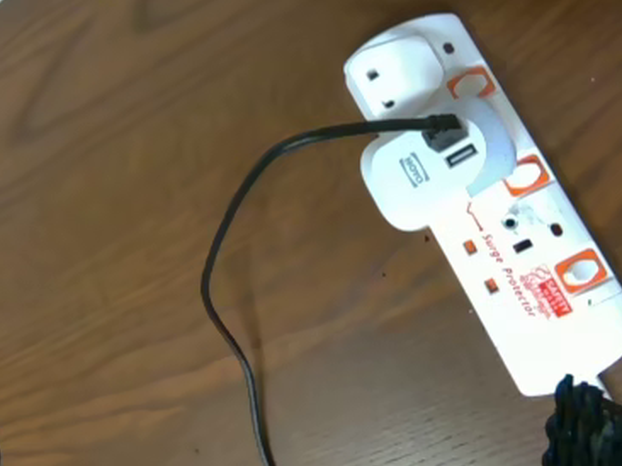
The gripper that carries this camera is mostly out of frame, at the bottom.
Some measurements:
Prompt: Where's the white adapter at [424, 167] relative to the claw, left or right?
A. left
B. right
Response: B

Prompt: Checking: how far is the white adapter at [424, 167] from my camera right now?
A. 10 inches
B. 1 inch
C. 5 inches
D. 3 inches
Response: A

